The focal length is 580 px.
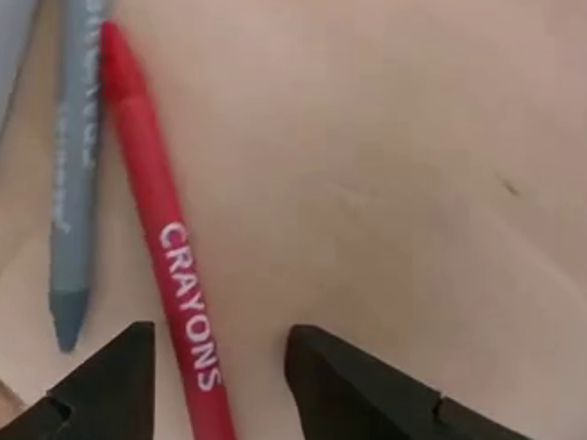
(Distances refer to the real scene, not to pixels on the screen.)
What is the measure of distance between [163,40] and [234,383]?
59 millimetres

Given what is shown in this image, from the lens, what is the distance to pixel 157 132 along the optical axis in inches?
3.73

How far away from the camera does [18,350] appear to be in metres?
0.10

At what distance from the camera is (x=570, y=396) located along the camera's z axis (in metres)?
0.10

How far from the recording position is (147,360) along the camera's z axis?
8.5cm

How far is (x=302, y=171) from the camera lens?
94 mm

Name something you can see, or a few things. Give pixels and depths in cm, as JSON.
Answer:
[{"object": "red crayon", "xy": [170, 285], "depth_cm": 9.6}, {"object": "grey crayon", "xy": [75, 154], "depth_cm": 9.4}]

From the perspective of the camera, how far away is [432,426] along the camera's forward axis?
71mm

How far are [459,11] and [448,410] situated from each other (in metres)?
0.06

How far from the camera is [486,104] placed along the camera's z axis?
0.304 ft

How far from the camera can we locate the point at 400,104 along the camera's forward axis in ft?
0.30

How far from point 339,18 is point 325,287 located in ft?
0.14

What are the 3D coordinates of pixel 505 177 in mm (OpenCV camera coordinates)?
(31, -6, 94)

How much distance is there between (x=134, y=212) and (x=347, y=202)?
0.04 meters

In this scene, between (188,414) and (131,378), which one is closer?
(131,378)

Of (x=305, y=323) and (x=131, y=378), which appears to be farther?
(x=305, y=323)

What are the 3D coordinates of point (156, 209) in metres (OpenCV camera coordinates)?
(-0.023, -0.002, 0.095)
